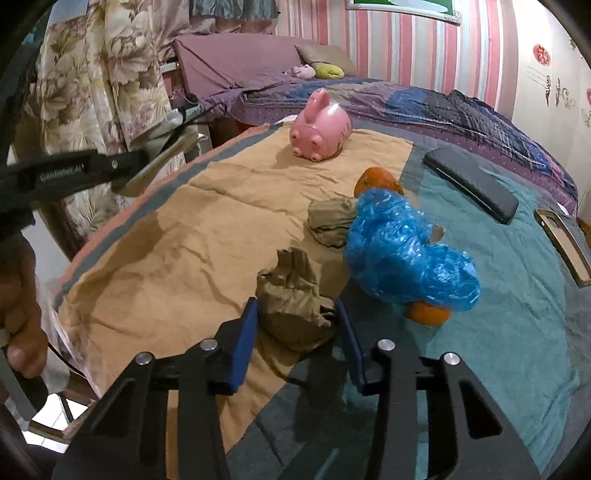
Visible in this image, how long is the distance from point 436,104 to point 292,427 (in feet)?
3.753

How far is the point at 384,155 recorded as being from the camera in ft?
0.961

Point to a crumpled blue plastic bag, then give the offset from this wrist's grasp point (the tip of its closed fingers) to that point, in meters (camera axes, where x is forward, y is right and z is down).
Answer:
(402,251), offset (-0.023, 0.052, -0.032)

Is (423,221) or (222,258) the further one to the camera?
(222,258)

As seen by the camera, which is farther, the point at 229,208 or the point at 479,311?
the point at 229,208

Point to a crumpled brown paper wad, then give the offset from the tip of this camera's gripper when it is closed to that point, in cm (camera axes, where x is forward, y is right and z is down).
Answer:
(291, 295), offset (-1.5, -0.4, -0.9)

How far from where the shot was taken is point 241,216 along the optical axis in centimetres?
20.5

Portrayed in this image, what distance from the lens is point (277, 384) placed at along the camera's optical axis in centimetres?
10.5

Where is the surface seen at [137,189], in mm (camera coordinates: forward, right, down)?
(146, -126, -42)

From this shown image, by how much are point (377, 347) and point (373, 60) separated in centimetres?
297.6

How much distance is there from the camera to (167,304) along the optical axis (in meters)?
0.141

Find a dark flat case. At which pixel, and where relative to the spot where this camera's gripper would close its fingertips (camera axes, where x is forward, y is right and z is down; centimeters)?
(472, 184), offset (9.5, 22.8, -11.2)

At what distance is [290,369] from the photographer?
0.110m

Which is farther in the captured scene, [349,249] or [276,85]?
[276,85]

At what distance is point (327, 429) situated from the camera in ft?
0.279

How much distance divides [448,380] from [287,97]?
44.57 inches

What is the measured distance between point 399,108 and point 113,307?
968 mm

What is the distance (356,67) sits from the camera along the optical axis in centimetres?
206.9

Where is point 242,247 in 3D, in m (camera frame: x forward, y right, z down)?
(0.174, -0.042, 0.003)

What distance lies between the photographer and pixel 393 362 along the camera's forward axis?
0.064 metres

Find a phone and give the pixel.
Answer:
(565, 243)
